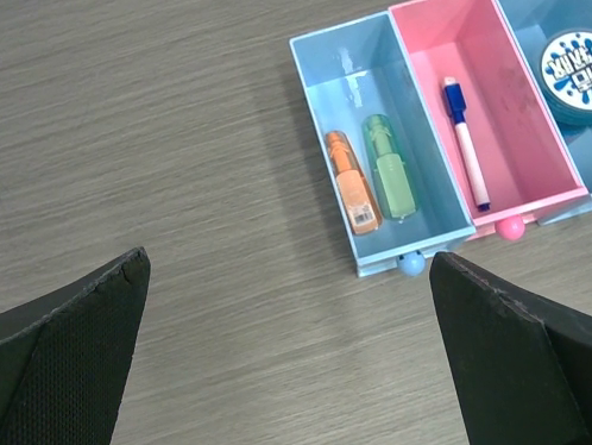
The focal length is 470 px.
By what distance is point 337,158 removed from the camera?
360 millimetres

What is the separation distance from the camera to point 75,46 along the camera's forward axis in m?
0.415

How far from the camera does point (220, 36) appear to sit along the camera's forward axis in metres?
0.408

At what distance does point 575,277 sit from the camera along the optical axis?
0.342 m

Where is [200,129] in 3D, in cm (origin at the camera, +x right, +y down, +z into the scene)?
(-8.0, -7.8, 38.9)

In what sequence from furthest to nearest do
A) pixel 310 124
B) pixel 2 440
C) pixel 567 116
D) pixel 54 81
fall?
1. pixel 54 81
2. pixel 310 124
3. pixel 567 116
4. pixel 2 440

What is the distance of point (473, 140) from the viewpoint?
0.366 metres

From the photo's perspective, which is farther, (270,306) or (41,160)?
(41,160)

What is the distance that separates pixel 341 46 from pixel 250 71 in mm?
91

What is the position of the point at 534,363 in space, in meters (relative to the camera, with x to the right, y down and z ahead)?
(0.046, 0.027, 0.089)

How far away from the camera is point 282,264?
359 millimetres

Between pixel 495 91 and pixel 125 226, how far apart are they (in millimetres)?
308

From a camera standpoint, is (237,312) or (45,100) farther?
(45,100)

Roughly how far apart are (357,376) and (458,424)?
76 millimetres

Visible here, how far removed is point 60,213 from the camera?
38.0cm

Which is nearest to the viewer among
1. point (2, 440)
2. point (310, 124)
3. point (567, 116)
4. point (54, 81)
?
point (2, 440)

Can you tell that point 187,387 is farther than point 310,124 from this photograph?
No

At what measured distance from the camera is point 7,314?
9.4cm

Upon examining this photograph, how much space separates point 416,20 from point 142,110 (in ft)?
0.773

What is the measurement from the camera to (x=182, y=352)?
1.144 feet

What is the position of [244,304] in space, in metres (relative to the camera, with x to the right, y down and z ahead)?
(-0.039, 0.061, 0.354)

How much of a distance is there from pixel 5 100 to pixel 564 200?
1.469ft

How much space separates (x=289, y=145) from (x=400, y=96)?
9.6 cm
